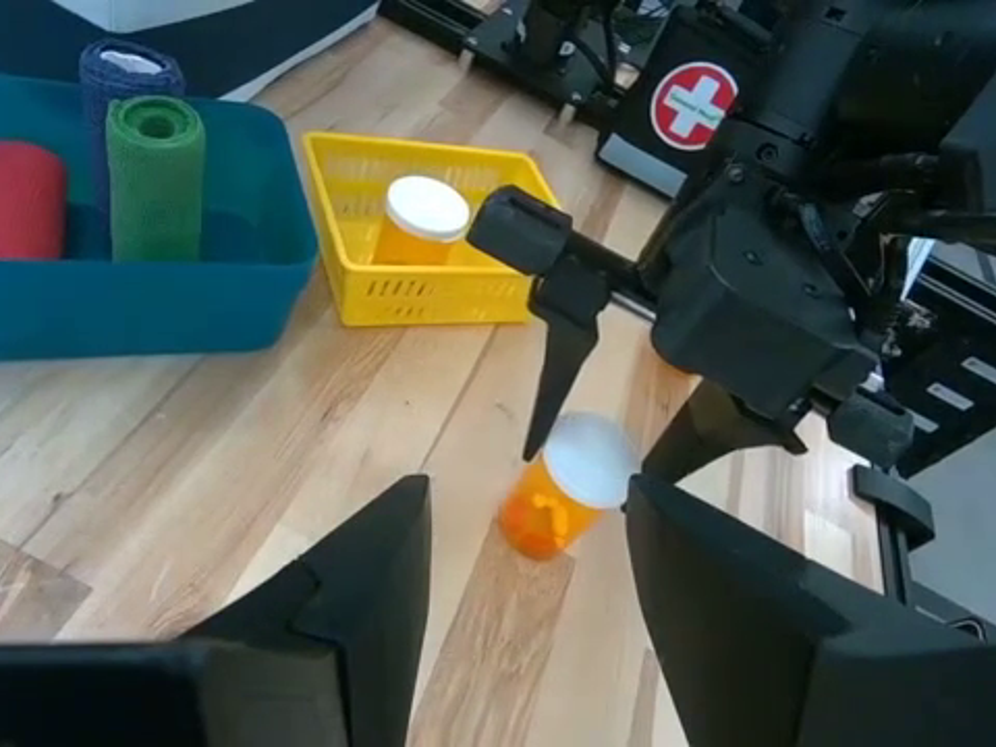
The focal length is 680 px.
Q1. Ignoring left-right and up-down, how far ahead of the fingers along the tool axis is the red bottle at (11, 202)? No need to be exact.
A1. Approx. 22 cm.

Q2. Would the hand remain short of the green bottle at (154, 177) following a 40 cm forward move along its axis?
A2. no

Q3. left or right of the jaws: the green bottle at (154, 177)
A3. Left for the green bottle at (154, 177).

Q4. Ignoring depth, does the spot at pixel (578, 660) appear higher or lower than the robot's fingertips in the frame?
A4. The spot at pixel (578, 660) is lower in the frame.

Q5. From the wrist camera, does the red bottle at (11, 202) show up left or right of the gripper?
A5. Left.

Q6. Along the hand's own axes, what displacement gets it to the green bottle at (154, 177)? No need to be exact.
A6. The gripper should go 14 cm left, 4 cm up and 18 cm forward.

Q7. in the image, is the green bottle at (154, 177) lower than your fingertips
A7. No.

